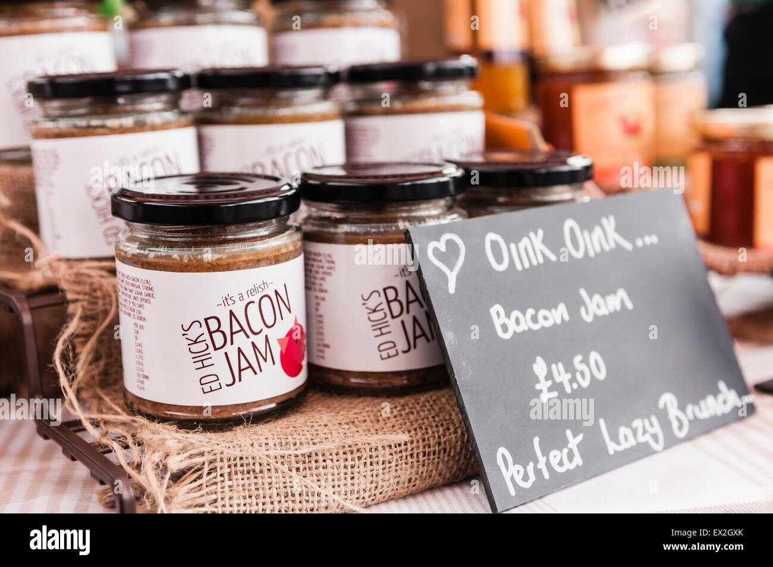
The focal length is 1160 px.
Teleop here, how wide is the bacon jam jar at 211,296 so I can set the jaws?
6.6 cm
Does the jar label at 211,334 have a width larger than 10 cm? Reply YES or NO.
NO
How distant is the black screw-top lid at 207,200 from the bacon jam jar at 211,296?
3.4 cm
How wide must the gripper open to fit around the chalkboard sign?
13.5 cm
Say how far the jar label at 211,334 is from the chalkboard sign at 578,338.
14.4 cm
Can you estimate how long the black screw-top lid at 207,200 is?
6.6 cm
